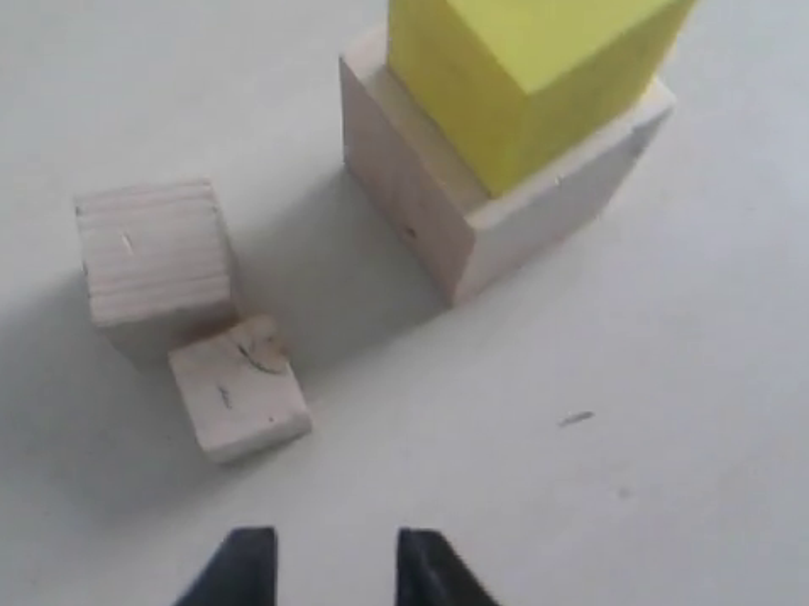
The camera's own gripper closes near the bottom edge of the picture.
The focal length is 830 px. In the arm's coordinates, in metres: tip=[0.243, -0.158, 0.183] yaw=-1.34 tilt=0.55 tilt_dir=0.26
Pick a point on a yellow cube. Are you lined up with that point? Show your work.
Yellow cube: pixel (517, 77)
Going straight down, the gripper lands at: (347, 549)
Gap right in the image: about 0.042 m
Gap up in the image: about 0.119 m
Image right, in the arm's axes = (cos(yaw), sin(yaw)) = (cos(-1.34), sin(-1.34)) = (0.229, -0.973)
Image up, in the arm's axes = (-sin(yaw), cos(yaw)) = (0.973, 0.229)
Move = gap right * image right + gap up * image up = 0.042 * (0.229, -0.973) + 0.119 * (0.973, 0.229) = (0.125, -0.014) m
Target = tip + move = (0.243, -0.158) + (0.125, -0.014) = (0.368, -0.172) m
Length of the move = sqrt(0.125^2 + (-0.014)^2) = 0.126 m
Lined up (within 0.02 m)? 0.126 >= 0.02, so no
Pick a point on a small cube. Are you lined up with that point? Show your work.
Small cube: pixel (234, 376)
Going straight down, the gripper lands at: (347, 549)
Gap right in the image: about -0.041 m
Gap up in the image: about 0.061 m
Image right, in the arm's axes = (cos(yaw), sin(yaw)) = (cos(-1.34), sin(-1.34)) = (0.229, -0.973)
Image up, in the arm's axes = (-sin(yaw), cos(yaw)) = (0.973, 0.229)
Move = gap right * image right + gap up * image up = -0.041 * (0.229, -0.973) + 0.061 * (0.973, 0.229) = (0.050, 0.054) m
Target = tip + move = (0.243, -0.158) + (0.050, 0.054) = (0.293, -0.104) m
Length of the move = sqrt(0.050^2 + 0.054^2) = 0.074 m
Lined up (within 0.02 m)? 0.074 >= 0.02, so no
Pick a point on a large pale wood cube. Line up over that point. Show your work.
Large pale wood cube: pixel (467, 236)
Going straight down, the gripper lands at: (347, 549)
Gap right in the image: about 0.040 m
Gap up in the image: about 0.103 m
Image right, in the arm's axes = (cos(yaw), sin(yaw)) = (cos(-1.34), sin(-1.34)) = (0.229, -0.973)
Image up, in the arm's axes = (-sin(yaw), cos(yaw)) = (0.973, 0.229)
Move = gap right * image right + gap up * image up = 0.040 * (0.229, -0.973) + 0.103 * (0.973, 0.229) = (0.109, -0.015) m
Target = tip + move = (0.243, -0.158) + (0.109, -0.015) = (0.352, -0.173) m
Length of the move = sqrt(0.109^2 + (-0.015)^2) = 0.110 m
Lined up before moving (within 0.02 m)? 0.110 >= 0.02, so no
